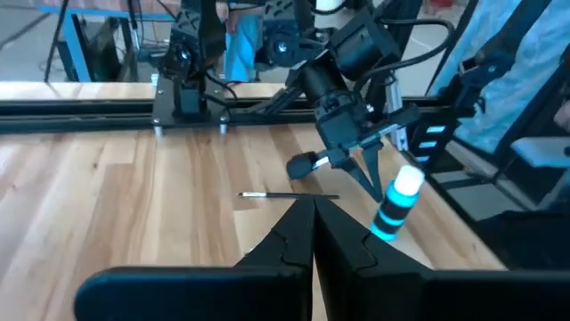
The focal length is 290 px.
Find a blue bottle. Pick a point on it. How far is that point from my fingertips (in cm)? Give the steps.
Where the fingertips would meet: pixel (313, 213), depth ≈ 11.0 cm
Blue bottle: pixel (398, 204), depth ≈ 32.6 cm
Forward = object depth - fingertip depth = 32.6 - 11.0 = 21.6 cm
Right of the fingertips ≈ 11.6 cm
Down from the fingertips ≈ 2.8 cm
Distance = √(forward² + right² + down²) = √(21.6² + 11.6² + 2.8²) = 24.7 cm
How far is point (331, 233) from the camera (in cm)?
7.5
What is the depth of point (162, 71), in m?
0.450
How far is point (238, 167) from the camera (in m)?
0.441
